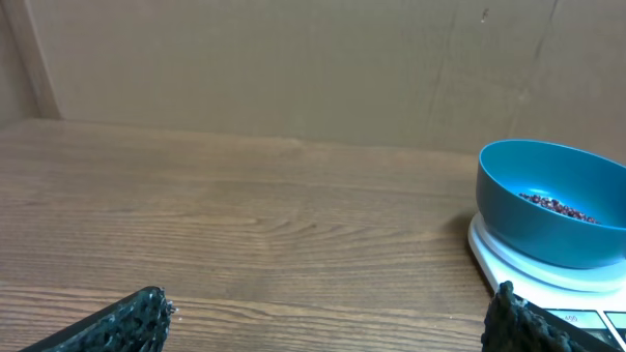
Is the blue bowl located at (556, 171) to the gripper's left or to its right? Return JSON.
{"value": "right"}
What's the z-distance of the blue bowl from the camera (cm)? Return JSON.
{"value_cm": 39.2}
